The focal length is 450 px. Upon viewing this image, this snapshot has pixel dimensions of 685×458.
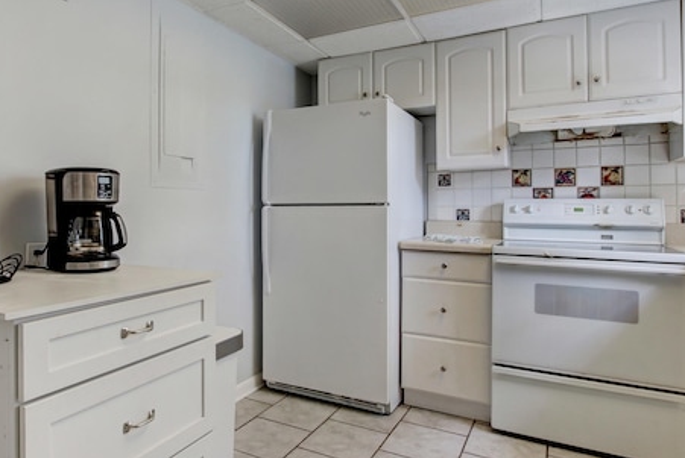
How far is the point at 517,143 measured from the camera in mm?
2770

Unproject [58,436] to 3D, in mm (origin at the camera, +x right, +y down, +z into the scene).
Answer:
(-633, 460, 978)

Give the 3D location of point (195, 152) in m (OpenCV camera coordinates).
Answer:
(-0.76, -0.40, 2.25)

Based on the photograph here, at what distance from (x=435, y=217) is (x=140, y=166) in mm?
1866

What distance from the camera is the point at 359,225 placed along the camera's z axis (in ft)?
8.10

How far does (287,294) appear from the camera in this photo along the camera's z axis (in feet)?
8.75

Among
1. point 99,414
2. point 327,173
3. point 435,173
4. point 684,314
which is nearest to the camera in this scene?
point 99,414

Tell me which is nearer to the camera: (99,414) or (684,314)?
(99,414)

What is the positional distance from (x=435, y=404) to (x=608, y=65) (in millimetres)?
1981

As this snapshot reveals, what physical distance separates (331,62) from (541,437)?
2408mm

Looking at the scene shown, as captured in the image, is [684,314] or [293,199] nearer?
[684,314]

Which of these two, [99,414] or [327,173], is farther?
[327,173]

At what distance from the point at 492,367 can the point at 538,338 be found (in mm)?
261

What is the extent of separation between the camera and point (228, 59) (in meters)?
2.46

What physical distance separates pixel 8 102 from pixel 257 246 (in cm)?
162

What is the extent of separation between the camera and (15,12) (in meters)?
1.41

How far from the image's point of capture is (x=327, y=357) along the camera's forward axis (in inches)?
102

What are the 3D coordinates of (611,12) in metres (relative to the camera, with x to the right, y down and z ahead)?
(1.34, -1.10, 2.38)

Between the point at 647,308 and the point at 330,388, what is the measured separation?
61.0 inches

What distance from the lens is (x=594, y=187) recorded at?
2.68 meters

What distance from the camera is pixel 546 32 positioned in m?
2.50

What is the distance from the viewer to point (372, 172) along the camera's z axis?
7.98 feet

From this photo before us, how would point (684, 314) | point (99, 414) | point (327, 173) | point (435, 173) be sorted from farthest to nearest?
point (435, 173)
point (327, 173)
point (684, 314)
point (99, 414)
